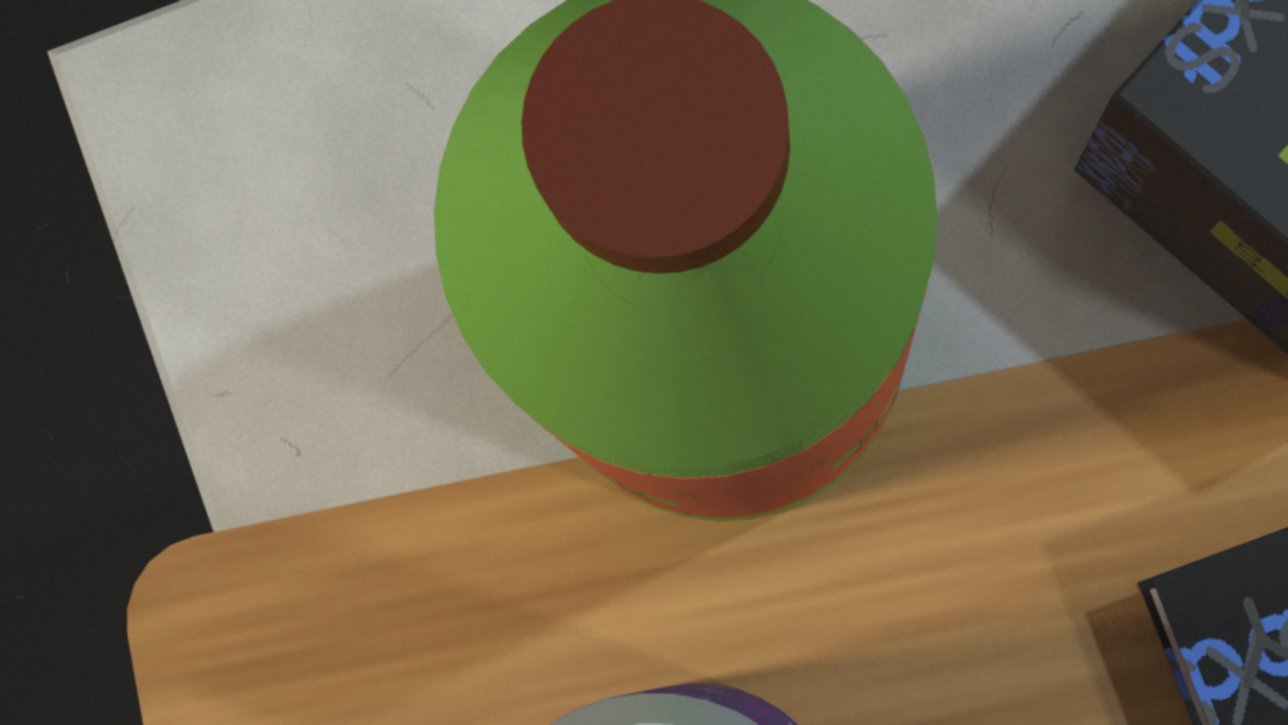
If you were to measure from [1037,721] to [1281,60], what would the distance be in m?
0.133

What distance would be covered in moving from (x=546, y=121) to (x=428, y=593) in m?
0.218

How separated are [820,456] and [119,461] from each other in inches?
39.01

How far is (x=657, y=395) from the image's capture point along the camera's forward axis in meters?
0.343

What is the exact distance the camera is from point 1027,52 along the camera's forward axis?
0.508 metres

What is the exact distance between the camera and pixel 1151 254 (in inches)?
19.76

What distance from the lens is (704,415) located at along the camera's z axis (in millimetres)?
347

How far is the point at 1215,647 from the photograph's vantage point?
0.470 metres

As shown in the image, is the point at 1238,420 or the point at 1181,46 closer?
the point at 1181,46

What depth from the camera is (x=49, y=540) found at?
1.352m

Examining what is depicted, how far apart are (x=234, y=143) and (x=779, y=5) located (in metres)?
0.187

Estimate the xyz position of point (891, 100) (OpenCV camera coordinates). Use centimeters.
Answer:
(3.3, -3.5, 35.6)

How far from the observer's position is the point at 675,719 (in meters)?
0.365

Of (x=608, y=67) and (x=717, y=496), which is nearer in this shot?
(x=608, y=67)

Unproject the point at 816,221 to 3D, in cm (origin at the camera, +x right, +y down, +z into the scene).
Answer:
(2.1, -1.7, 33.0)

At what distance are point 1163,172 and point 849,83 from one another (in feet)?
0.400

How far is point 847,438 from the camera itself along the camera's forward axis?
1.351 ft

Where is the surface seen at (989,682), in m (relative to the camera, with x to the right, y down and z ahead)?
(0.064, 0.059, 0.495)

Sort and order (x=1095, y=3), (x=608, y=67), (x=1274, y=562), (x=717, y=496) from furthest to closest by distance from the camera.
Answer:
1. (x=1095, y=3)
2. (x=1274, y=562)
3. (x=717, y=496)
4. (x=608, y=67)

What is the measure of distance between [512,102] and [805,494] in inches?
5.93

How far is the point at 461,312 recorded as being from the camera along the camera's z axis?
359mm

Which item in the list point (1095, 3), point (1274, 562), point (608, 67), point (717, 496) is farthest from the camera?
point (1095, 3)
